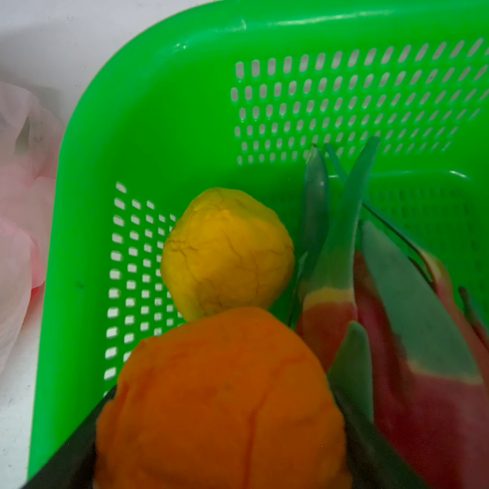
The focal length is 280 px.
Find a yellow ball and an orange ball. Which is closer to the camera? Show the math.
Yellow ball: pixel (229, 258), depth ≈ 12.3 cm
Orange ball: pixel (223, 413), depth ≈ 6.2 cm
Comparison: 6.2 < 12.3
Closer: orange ball
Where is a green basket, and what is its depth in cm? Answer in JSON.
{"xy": [481, 85], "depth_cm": 13.5}
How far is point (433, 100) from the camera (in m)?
0.142
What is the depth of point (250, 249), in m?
0.124
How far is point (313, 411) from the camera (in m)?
0.066
